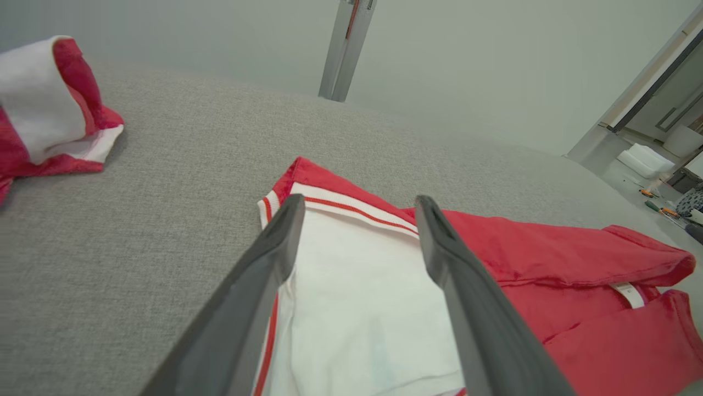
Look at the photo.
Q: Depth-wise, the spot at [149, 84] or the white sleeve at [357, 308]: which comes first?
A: The white sleeve at [357, 308].
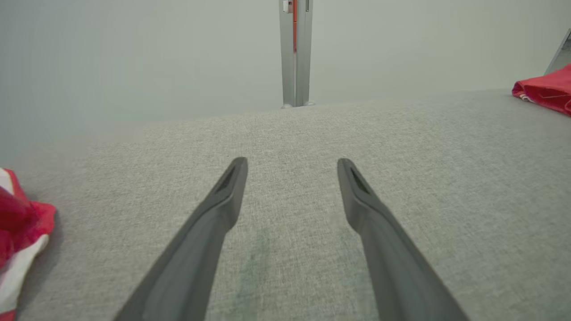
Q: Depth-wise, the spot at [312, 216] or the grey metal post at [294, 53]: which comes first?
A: The spot at [312, 216].
